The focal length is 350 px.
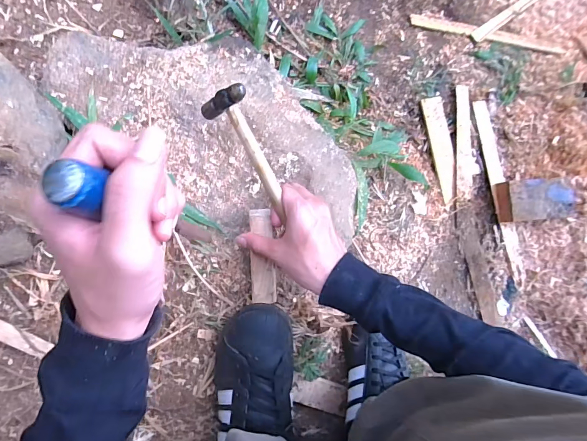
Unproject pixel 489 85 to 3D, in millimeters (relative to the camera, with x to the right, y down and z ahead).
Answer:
(432, -299, 775)

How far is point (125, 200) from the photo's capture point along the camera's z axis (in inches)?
6.26

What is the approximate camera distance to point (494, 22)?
0.806m

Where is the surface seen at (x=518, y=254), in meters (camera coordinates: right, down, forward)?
(0.471, 0.070, 0.758)

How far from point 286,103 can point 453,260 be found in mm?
498

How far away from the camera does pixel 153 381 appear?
470mm

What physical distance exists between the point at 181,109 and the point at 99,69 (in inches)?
4.01

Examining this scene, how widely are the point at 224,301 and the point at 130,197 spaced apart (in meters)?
0.327

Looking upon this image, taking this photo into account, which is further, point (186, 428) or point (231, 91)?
point (186, 428)

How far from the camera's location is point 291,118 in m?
0.465

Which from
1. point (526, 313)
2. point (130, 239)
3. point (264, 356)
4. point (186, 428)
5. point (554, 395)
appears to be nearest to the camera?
point (130, 239)

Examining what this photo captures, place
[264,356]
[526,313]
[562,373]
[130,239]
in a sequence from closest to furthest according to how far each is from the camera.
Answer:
1. [130,239]
2. [562,373]
3. [264,356]
4. [526,313]

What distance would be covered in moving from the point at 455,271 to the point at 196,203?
0.556 m

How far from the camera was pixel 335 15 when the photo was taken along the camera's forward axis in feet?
2.204

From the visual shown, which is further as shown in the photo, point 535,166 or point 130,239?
point 535,166

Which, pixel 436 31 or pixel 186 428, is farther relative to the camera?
pixel 436 31

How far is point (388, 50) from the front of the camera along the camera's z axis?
0.712m

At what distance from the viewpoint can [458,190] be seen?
73.7 cm

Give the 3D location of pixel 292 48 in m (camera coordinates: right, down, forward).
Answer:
(-0.004, -0.328, 0.651)

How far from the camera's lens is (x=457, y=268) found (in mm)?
736

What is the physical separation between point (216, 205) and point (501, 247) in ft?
2.041

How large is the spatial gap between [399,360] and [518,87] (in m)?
0.671

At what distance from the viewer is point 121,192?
0.519ft
